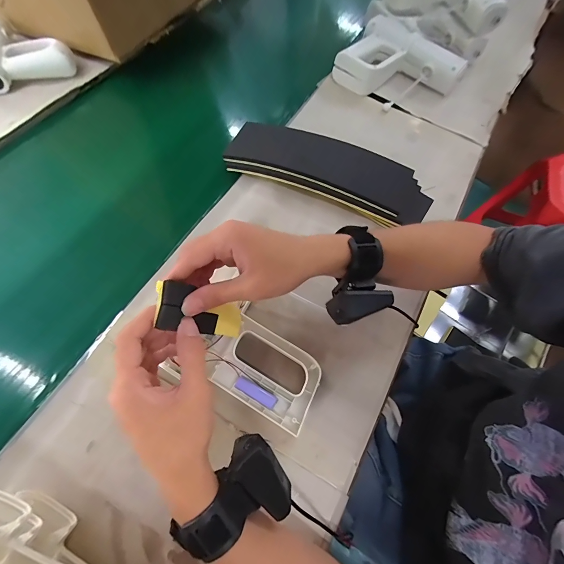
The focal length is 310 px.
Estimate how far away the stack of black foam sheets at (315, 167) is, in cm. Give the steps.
Opposite edges: (233, 138), (429, 208)
Real size ≈ 34.9 cm
Size in the image = sqrt((429 - 233)^2 + (208 - 138)^2) = 208 px
Distance from the camera = focal length * real size / size in the image = 310 * 34.9 / 208 = 52.0 cm
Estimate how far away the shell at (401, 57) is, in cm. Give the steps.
Opposite edges: (334, 62), (467, 62)
Real size ≈ 26.6 cm
Size in the image = 467 - 334 = 133 px
Distance from the camera = focal length * real size / size in the image = 310 * 26.6 / 133 = 62.0 cm
